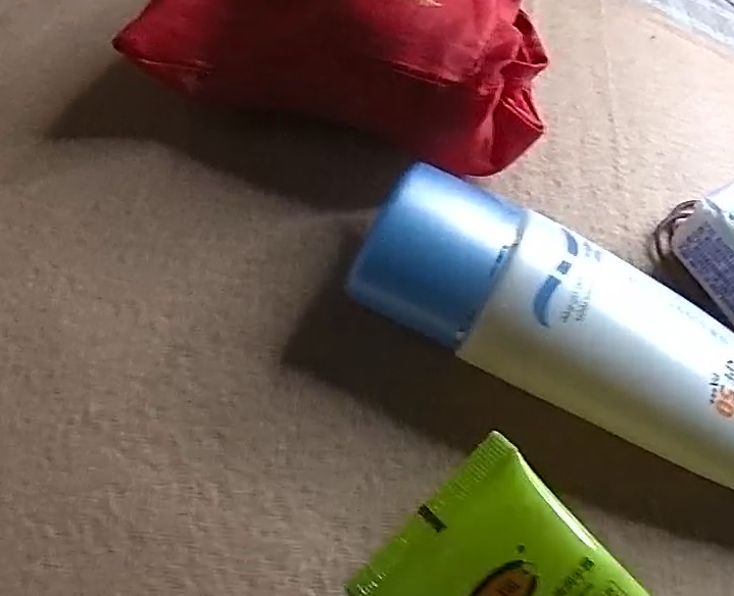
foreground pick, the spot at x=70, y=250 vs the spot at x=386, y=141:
the spot at x=70, y=250
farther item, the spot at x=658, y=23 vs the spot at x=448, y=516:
the spot at x=658, y=23
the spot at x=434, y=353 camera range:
16.4 cm
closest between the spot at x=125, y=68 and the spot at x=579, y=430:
the spot at x=579, y=430
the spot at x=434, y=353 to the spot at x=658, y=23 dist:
25.6 cm
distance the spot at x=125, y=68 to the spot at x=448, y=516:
18.9 cm
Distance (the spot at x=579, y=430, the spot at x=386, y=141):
11.0 cm
